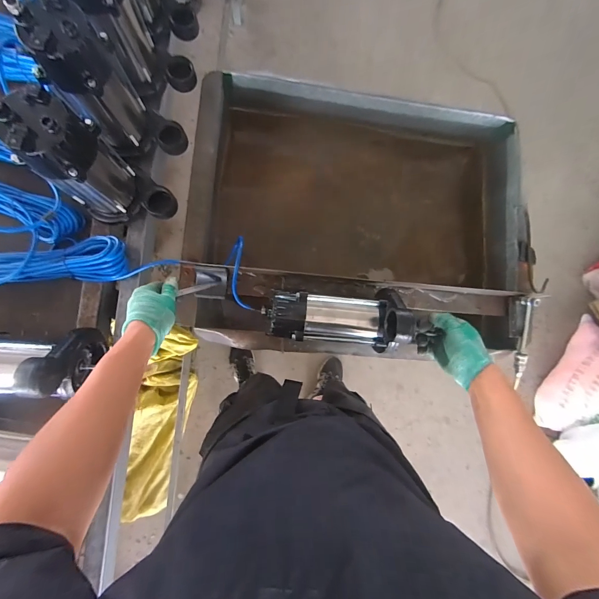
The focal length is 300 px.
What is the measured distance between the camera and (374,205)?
81.5cm

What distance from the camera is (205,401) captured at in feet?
4.32

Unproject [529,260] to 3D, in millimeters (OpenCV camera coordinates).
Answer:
(519, -88, 681)

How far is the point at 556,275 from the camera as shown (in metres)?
1.58

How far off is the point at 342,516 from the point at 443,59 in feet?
6.47

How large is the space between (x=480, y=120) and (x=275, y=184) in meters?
0.52

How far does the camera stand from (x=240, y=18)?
1381 mm

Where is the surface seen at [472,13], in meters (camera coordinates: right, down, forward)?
(0.961, -1.588, 1.676)

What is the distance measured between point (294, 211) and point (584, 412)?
151.8 cm

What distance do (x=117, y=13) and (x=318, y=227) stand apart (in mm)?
548

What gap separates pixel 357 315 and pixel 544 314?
1544 mm

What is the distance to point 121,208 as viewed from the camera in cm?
54.2

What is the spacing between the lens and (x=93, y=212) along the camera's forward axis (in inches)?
21.87

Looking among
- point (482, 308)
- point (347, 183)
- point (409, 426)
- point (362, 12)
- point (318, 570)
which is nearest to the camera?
point (318, 570)

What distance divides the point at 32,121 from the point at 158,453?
47.54 inches

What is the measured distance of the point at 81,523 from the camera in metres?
0.31

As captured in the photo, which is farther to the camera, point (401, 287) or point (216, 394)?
point (216, 394)

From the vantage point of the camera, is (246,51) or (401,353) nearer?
(401,353)

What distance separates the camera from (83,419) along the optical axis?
0.34 meters

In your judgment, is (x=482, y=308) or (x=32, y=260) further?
(x=482, y=308)

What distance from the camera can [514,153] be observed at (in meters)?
0.72

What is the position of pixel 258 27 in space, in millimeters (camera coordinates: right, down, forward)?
(-194, -1286, 1431)

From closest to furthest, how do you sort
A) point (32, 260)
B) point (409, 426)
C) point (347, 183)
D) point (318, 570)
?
point (318, 570), point (32, 260), point (347, 183), point (409, 426)
